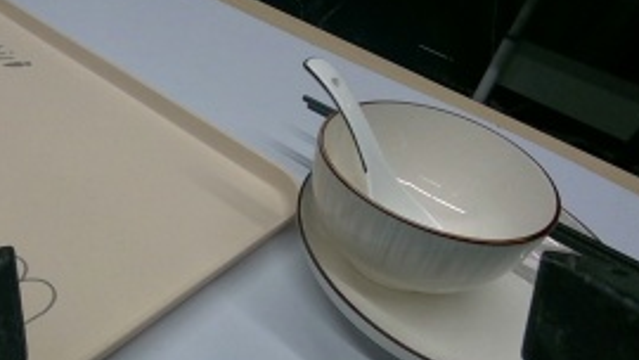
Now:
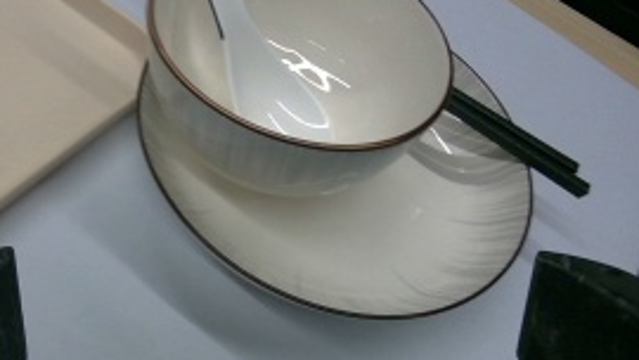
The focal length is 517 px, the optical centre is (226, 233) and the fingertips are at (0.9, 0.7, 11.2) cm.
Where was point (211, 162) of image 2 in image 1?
[358, 257]
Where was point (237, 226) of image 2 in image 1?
[381, 318]
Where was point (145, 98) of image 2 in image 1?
[304, 210]
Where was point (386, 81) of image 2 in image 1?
[498, 209]
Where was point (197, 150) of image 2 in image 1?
[348, 248]
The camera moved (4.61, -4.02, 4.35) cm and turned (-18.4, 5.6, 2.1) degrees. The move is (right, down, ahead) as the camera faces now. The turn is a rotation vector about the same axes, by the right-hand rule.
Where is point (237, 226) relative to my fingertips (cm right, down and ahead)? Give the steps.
Match in image 1: (381, 318)
Lens distortion: small
With the camera's turn undone = (381, 318) rotated by (18.4, -5.6, -2.1) degrees = (327, 146)
Shift in x = 327 - 237 = 90 px
Pixels from centre = 327 - 226 = 101 px
Depth = (focal length × move right - pixels from centre × move ahead) / shift = (517 × 4.61 - 101 × 4.35) / 90 = (2383.37 - 439.35) / 90 = 1944.02 / 90 = 21.6 cm
Right of the camera = (x - centre x) × depth / focal length = (237 - 226) × 21.6 / 517 = 0.5 cm
Down from the camera = (y - centre y) × depth / focal length = (226 - 233) × 21.6 / 517 = -0.3 cm
From the fingertips = (right, down, depth) - fingertips = (0.5, -0.3, 21.6) - (0.9, 0.7, 11.2) = (-0.4, -1.0, 10.4) cm
Would the fingertips close on that exact spot? no
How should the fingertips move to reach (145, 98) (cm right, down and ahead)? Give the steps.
Match in image 1: (304, 210)
Lens distortion: small
With the camera's turn undone = (304, 210) rotated by (18.4, -5.6, -2.1) degrees = (252, 34)
Shift in x = 252 - 145 = 107 px
Pixels from centre = 252 - 226 = 26 px
Depth = (focal length × move right - pixels from centre × move ahead) / shift = (517 × 4.61 - 26 × 4.35) / 107 = (2383.37 - 113.1) / 107 = 2270.27 / 107 = 21.2 cm
Right of the camera = (x - centre x) × depth / focal length = (145 - 226) × 21.2 / 517 = -3.3 cm
Down from the camera = (y - centre y) × depth / focal length = (98 - 233) × 21.2 / 517 = -5.5 cm
From the fingertips = (right, down, depth) - fingertips = (-3.3, -5.5, 21.2) - (0.9, 0.7, 11.2) = (-4.2, -6.2, 10.0) cm
Would the fingertips close on that exact spot? no
